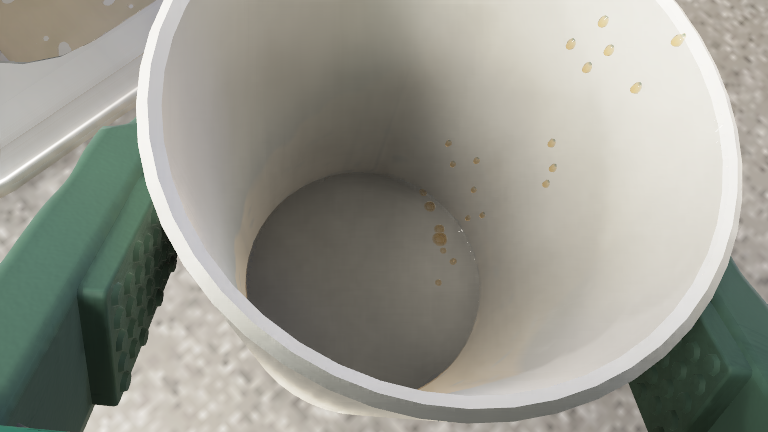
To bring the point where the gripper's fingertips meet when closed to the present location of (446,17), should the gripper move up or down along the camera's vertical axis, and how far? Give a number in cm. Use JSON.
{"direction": "up", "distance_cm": 2.0}

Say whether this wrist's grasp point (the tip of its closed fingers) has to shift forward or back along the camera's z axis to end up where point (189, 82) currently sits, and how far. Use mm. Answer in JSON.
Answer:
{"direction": "back", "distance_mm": 52}

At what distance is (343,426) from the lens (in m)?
0.233

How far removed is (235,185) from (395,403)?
8.0 centimetres

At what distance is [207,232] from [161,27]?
3.6 cm

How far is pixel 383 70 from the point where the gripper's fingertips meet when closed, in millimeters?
14

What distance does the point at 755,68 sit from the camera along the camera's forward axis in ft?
0.998

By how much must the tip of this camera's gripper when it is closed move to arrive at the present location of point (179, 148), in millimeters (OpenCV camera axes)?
(-33, 11, -56)

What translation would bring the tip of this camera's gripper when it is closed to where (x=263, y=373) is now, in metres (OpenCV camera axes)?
(-0.049, 0.080, 0.093)

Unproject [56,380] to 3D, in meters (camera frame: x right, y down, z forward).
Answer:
(-0.037, 0.019, 0.071)

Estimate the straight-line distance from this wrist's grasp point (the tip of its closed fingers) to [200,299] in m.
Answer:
0.136

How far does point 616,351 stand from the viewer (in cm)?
8.1

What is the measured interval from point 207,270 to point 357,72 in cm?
8.1

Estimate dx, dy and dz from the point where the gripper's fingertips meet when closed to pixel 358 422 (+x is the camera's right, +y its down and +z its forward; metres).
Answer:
(-0.013, 0.097, 0.089)

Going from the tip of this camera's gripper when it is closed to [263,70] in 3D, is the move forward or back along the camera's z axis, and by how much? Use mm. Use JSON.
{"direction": "back", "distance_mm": 24}

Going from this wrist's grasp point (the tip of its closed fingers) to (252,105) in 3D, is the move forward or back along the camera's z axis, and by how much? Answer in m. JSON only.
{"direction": "back", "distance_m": 0.019}

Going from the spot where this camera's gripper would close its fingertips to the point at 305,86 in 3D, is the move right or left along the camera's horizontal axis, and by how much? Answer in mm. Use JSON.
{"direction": "left", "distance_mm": 21}

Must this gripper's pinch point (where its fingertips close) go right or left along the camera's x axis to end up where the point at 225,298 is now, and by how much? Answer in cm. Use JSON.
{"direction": "left", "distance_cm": 2.2}

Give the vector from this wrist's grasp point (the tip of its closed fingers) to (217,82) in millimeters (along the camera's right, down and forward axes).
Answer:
(-32, -2, -40)

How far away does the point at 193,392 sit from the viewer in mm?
233
